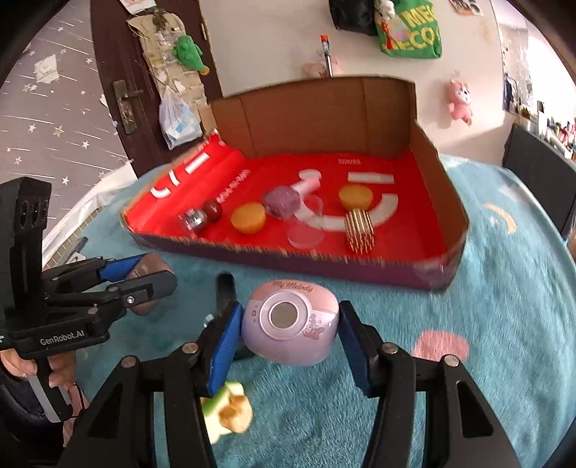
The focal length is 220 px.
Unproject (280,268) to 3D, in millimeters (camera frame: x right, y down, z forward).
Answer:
(-6, 15, 184)

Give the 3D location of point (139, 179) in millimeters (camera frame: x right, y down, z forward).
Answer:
(-465, -221, 547)

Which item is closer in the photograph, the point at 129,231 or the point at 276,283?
the point at 276,283

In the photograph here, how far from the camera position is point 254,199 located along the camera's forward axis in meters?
0.283

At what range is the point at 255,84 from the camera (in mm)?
1044

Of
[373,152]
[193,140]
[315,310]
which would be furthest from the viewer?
[193,140]

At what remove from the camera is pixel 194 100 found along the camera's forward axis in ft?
2.917

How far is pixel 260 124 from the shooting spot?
1.138 feet

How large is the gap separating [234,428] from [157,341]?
0.114 m

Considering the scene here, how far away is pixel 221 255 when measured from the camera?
195 mm

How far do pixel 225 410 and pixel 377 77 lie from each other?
39.5 cm

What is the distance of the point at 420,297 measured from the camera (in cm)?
14.8

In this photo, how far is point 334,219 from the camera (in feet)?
0.746

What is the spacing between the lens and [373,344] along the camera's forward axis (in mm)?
76

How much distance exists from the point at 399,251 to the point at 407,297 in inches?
1.82

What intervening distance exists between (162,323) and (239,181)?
24.6 cm

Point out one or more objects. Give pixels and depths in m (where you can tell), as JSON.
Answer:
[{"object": "teal blanket", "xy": [486, 288]}, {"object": "studded gold block", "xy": [359, 228], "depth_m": 0.179}, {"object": "green-and-tan toy", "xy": [230, 410], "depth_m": 0.094}]

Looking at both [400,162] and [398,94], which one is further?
[400,162]
